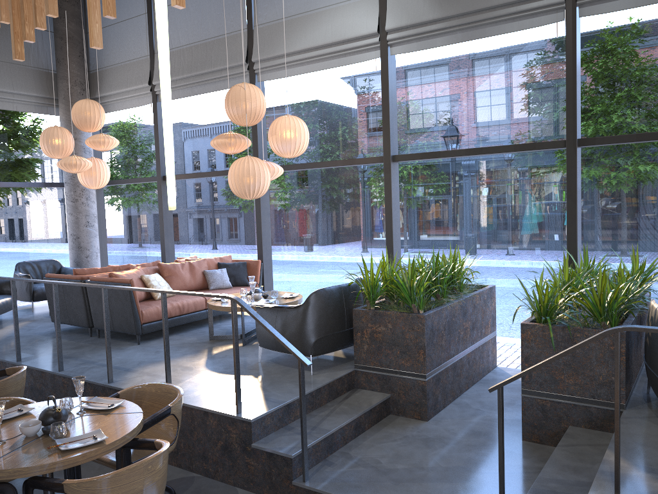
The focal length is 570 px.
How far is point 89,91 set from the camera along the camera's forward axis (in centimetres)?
992

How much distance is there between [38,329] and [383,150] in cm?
498

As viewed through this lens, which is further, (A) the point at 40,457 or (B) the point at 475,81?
(B) the point at 475,81

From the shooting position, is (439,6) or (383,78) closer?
(439,6)

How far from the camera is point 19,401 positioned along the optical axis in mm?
3974

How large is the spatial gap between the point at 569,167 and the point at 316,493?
397 cm

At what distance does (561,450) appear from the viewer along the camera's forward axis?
372cm

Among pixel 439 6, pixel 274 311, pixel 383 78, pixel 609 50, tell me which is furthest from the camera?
pixel 609 50

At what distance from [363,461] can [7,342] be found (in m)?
4.82

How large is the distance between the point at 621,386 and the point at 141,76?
8.14m

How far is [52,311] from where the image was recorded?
716 centimetres

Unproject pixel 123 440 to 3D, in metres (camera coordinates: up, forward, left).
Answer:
(-1.09, 3.21, 1.16)

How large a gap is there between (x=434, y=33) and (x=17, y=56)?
14.9 ft

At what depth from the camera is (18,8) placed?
6125 mm

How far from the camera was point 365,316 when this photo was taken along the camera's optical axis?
5.01 m

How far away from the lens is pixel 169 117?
2659 millimetres

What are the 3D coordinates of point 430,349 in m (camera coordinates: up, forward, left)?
(-0.86, 4.78, -0.85)

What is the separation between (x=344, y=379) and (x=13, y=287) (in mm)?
3480

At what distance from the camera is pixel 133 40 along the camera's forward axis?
9232 millimetres

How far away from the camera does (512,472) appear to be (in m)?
3.82

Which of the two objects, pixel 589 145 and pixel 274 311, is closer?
pixel 274 311

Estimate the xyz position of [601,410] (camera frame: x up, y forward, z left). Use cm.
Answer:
(-114, 398, -191)

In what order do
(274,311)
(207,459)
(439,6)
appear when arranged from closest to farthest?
1. (207,459)
2. (274,311)
3. (439,6)
